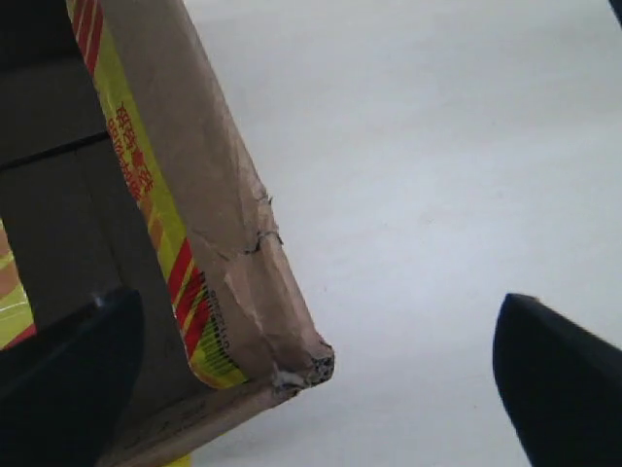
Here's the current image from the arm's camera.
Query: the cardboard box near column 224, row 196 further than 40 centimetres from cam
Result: no
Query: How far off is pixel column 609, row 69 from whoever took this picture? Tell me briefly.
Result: Estimated at 48.1 centimetres.
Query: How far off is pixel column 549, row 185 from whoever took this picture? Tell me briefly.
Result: Pixel column 549, row 185 sits about 43.7 centimetres away.
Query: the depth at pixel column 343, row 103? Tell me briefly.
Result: I'd estimate 43.8 centimetres.
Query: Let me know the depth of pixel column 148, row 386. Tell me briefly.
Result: 34.8 centimetres, roughly.
